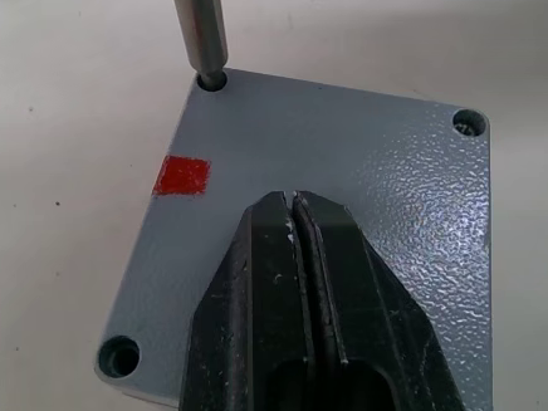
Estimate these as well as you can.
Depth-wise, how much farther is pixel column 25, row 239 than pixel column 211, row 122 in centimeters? 2.8 cm
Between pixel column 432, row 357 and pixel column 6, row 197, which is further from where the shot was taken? pixel column 6, row 197
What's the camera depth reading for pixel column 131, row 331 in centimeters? 9.3 cm
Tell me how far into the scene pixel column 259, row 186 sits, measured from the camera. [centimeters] 10.9 cm
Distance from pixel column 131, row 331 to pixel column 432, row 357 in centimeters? 5.5 cm
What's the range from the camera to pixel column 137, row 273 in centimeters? 9.9 cm
